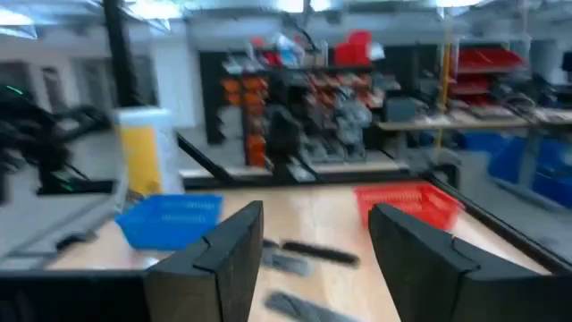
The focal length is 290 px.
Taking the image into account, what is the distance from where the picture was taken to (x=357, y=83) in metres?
2.36

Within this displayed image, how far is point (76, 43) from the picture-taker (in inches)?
117.97

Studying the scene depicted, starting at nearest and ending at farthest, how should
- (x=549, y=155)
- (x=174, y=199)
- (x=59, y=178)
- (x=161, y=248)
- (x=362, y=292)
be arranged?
(x=362, y=292), (x=161, y=248), (x=174, y=199), (x=59, y=178), (x=549, y=155)

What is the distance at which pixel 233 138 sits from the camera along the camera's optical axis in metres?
2.87

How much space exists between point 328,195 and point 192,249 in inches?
25.97

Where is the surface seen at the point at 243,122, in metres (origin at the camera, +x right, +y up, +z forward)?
(-0.427, 0.402, 2.827)

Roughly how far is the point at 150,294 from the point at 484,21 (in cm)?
413.2

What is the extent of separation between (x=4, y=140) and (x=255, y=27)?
3.14 meters

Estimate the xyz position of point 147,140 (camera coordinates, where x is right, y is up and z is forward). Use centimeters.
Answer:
(-28.4, 4.6, 58.8)

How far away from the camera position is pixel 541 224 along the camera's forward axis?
2.33 metres

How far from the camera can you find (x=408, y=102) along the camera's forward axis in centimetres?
230.6

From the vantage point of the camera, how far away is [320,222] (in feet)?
1.88

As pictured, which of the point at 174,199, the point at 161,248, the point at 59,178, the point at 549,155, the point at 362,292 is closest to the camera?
the point at 362,292

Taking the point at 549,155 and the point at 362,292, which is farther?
the point at 549,155

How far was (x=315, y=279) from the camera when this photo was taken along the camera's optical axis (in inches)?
15.65

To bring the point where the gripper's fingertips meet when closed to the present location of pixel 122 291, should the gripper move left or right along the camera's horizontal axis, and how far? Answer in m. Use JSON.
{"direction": "left", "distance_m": 0.031}

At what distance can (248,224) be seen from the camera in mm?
83

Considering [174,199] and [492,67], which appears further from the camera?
[492,67]

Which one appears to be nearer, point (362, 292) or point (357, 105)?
point (362, 292)

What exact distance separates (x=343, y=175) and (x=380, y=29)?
2.97 metres

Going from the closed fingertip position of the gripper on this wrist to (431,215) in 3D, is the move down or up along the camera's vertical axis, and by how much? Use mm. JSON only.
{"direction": "down", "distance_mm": 65}

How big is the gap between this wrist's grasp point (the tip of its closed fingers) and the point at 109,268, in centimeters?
44.9

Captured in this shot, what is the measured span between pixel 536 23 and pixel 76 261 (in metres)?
4.31

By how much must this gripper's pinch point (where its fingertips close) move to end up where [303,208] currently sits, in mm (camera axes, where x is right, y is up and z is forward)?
(24, -81, 528)

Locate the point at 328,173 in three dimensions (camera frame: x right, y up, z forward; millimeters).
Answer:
(116, -27, 824)

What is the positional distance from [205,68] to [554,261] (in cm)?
355.6

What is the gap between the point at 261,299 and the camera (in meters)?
0.36
